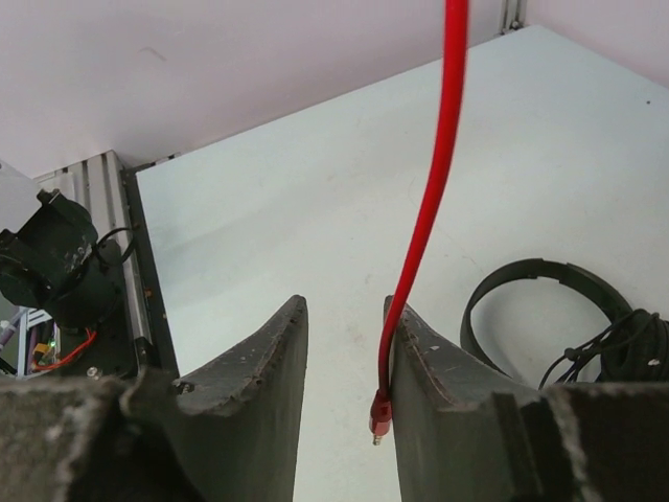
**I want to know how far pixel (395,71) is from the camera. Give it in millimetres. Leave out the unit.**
803

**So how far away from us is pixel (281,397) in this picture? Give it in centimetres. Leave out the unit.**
10

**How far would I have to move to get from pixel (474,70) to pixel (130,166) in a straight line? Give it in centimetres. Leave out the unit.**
57

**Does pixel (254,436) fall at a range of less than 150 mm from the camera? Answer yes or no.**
yes

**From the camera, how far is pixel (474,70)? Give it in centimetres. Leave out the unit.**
69

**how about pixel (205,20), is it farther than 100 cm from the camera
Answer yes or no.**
no

